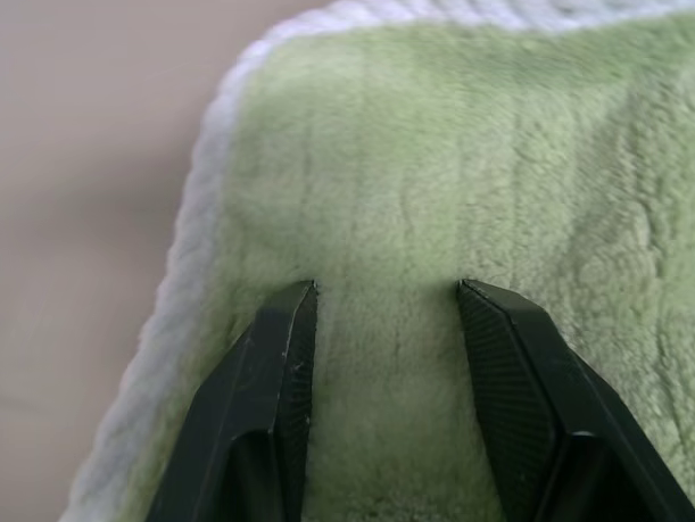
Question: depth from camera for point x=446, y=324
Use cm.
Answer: I'd estimate 9.5 centimetres.

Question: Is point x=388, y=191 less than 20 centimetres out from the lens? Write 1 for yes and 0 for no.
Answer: 1

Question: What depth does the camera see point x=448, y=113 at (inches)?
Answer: Somewhere near 4.0 inches.

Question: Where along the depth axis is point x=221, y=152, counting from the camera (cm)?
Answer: Its depth is about 10.2 centimetres.

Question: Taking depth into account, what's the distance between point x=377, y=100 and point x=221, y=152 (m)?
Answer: My estimate is 0.038 metres.

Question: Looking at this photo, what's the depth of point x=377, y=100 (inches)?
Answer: About 4.0 inches from the camera.

